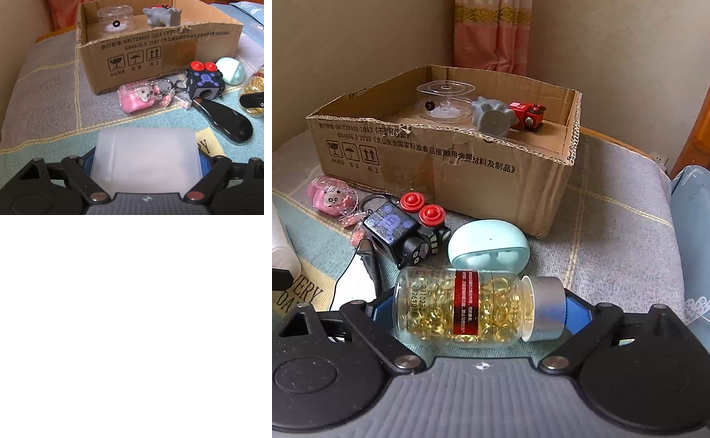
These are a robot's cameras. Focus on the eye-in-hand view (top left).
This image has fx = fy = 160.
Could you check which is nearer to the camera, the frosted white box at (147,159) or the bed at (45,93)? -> The frosted white box, I think.
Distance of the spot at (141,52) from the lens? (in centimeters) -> That's 19.0 cm.
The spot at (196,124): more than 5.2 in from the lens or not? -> Yep
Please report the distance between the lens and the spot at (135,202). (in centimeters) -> About 5.6 cm.
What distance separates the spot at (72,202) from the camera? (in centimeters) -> 5.4 cm, roughly.
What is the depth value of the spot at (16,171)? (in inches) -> 6.2 in from the camera.
